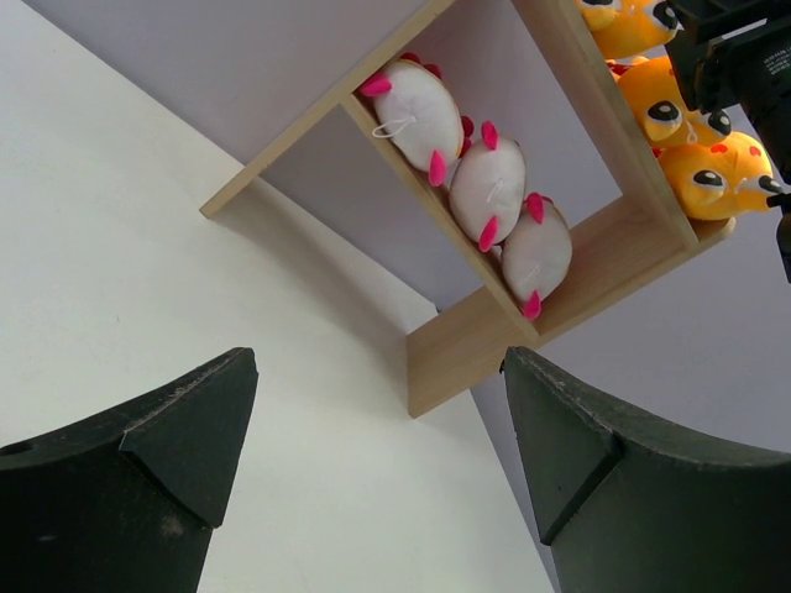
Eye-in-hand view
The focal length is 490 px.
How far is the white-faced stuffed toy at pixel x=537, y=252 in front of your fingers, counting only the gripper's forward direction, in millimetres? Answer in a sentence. Only counting the approach direction, the white-faced stuffed toy at pixel x=537, y=252 is forward of the fingertip plane by 315 millimetres.
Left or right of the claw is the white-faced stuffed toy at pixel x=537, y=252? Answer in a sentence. To grasp the white-faced stuffed toy at pixel x=537, y=252, the jaws have to slide right.
